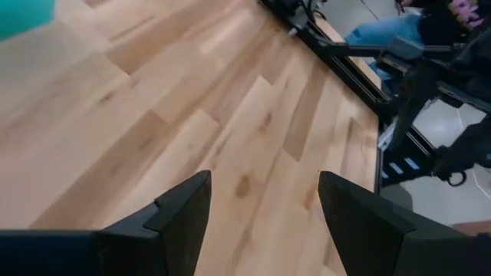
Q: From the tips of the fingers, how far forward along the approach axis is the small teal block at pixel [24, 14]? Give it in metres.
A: 0.166 metres.
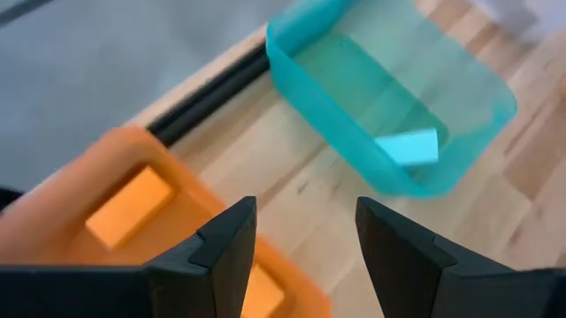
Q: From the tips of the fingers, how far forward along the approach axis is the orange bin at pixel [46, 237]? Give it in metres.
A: 0.077 metres.
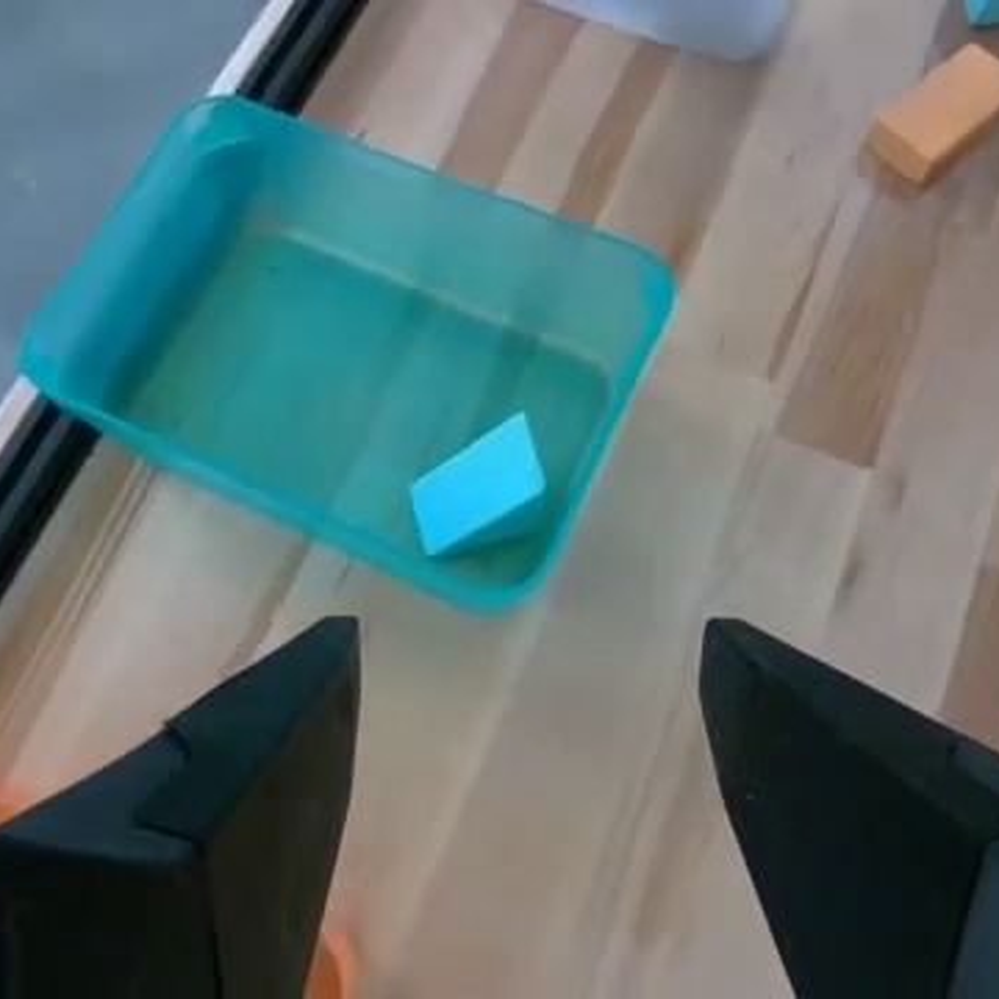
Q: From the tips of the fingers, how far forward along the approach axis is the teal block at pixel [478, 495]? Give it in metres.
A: 0.191 metres.
